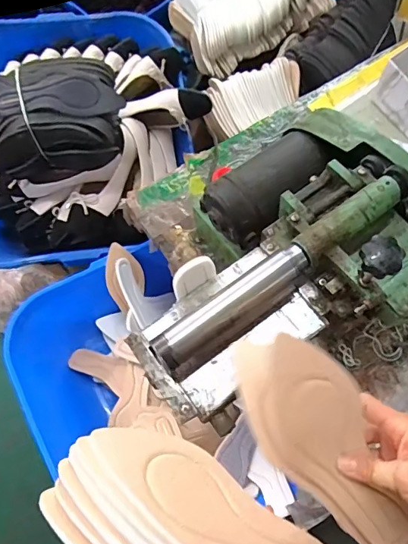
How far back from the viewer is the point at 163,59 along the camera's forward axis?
1.020 meters

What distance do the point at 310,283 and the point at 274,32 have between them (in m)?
0.971

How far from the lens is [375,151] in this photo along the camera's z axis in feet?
1.763

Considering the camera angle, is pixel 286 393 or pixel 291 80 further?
pixel 291 80

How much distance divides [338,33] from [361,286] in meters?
0.926

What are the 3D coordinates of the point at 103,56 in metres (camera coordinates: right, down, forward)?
(-0.228, -0.492, 1.063)

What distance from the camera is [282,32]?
1.209 metres

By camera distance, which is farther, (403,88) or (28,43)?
(28,43)

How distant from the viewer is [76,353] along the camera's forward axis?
954 mm

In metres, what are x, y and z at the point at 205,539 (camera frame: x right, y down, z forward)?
(0.001, 0.174, 0.269)

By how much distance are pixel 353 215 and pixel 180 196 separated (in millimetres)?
398

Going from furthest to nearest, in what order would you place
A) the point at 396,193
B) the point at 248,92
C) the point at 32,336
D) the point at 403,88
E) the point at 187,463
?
1. the point at 248,92
2. the point at 32,336
3. the point at 403,88
4. the point at 396,193
5. the point at 187,463

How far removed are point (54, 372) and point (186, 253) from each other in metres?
0.401

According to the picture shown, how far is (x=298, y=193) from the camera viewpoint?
51.5 cm

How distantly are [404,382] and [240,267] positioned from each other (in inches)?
13.44

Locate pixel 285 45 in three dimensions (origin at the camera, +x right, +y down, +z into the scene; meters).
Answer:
(0.219, -0.595, 1.187)

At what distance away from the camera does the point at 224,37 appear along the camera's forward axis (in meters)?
1.153

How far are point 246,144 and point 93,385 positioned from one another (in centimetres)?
59.9

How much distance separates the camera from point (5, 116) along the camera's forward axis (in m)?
0.859

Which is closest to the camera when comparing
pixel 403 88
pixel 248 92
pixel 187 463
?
pixel 187 463

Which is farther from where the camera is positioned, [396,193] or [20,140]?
[20,140]

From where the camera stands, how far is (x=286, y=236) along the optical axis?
0.506 m

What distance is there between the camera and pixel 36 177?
943 mm
